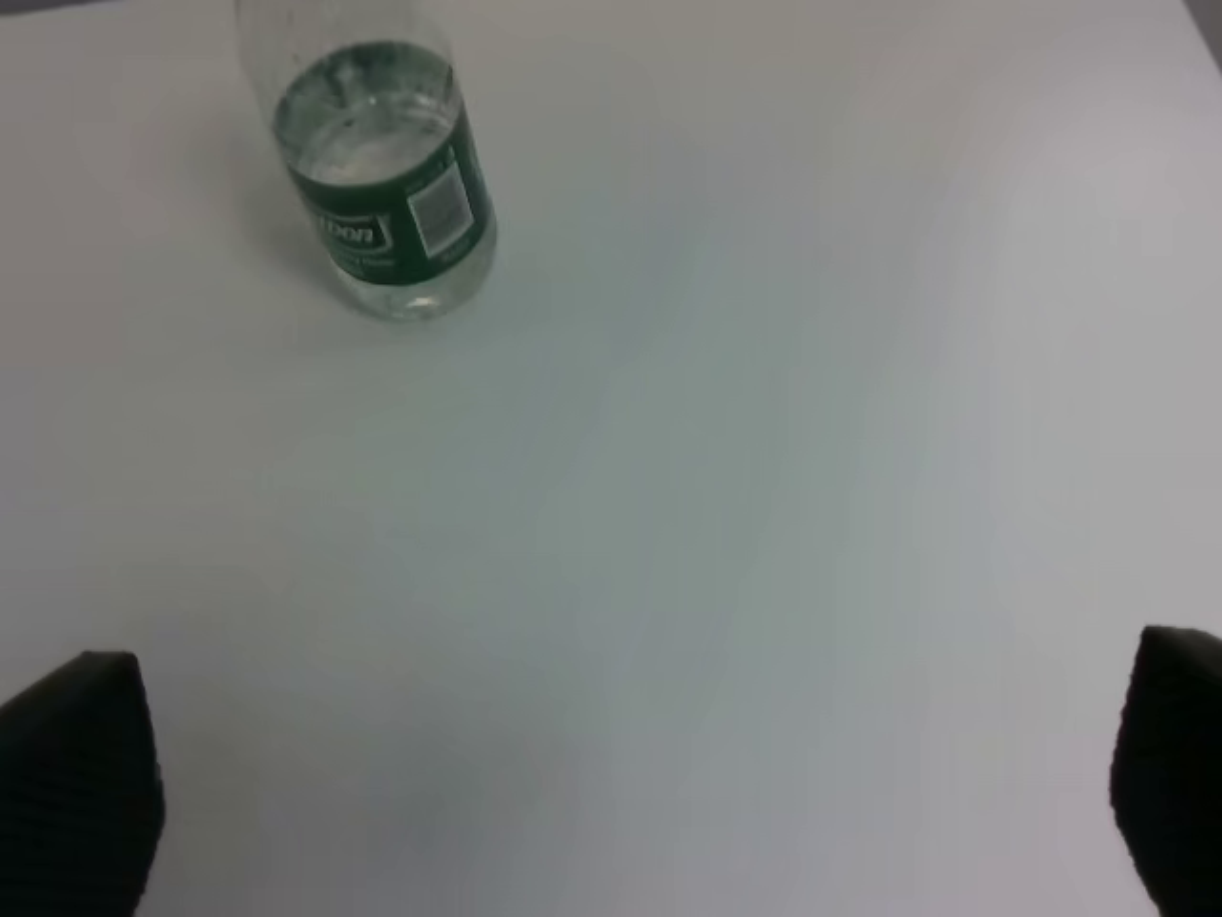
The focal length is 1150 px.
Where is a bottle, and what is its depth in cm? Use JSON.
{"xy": [354, 85], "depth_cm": 34.4}
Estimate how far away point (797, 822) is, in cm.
31.7
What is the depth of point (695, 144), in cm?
43.6
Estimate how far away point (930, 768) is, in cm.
32.2
